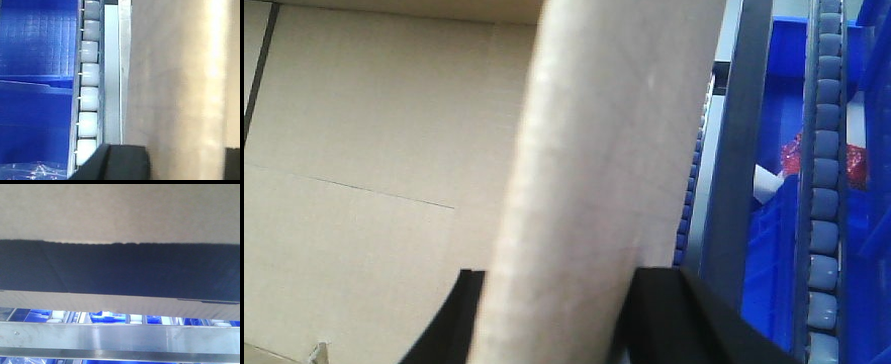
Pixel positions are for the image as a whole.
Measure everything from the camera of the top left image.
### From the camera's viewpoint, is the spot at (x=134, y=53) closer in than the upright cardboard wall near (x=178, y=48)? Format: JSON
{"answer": false}

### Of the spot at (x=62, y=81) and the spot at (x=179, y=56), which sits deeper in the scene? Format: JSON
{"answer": "spot at (x=62, y=81)"}

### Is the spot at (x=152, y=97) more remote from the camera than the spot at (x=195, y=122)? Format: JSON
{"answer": true}

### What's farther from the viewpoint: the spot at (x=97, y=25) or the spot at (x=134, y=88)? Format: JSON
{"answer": "spot at (x=97, y=25)"}

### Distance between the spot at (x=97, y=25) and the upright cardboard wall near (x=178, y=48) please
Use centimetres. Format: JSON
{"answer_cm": 51.4}

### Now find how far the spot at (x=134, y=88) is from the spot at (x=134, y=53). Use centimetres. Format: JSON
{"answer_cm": 1.9}

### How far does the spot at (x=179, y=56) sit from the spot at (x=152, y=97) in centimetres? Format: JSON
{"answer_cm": 2.7}

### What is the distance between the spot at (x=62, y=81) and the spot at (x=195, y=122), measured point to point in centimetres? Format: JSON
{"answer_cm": 91.7}

